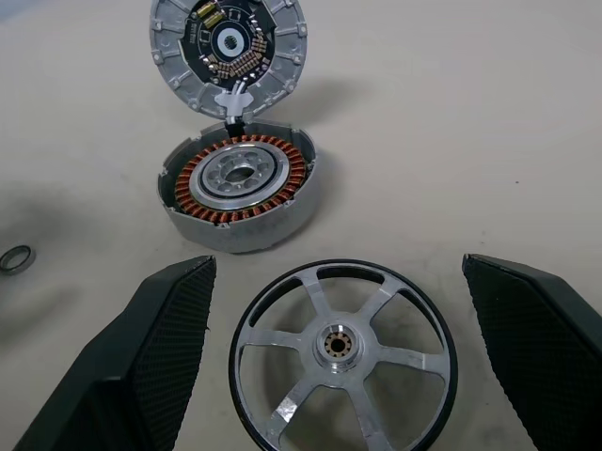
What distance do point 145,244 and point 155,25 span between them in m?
0.124

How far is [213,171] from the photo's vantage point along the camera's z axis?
0.212m

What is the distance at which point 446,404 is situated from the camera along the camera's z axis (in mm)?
118

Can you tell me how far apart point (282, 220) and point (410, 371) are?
9.0 cm

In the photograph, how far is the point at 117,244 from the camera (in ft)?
0.705

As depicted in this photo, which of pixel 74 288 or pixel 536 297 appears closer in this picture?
pixel 536 297

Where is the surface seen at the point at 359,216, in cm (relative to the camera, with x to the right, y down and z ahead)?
(3.5, -0.5, 20.4)

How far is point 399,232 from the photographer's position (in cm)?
19.2

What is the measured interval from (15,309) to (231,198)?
0.418 feet

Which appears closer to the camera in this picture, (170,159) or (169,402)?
(169,402)

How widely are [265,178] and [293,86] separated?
69mm

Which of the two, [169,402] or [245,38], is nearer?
[169,402]

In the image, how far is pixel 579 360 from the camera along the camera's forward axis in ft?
0.204

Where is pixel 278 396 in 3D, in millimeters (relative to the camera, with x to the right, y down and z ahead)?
(-7, 68, 147)

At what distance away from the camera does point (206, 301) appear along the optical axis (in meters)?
0.096

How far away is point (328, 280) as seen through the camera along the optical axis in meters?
0.179

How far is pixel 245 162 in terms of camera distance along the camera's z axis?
0.215 metres

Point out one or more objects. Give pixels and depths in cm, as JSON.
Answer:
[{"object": "spoked rotor", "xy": [342, 350], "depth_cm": 13.1}, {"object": "motor housing", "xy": [240, 194], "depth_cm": 19.6}]
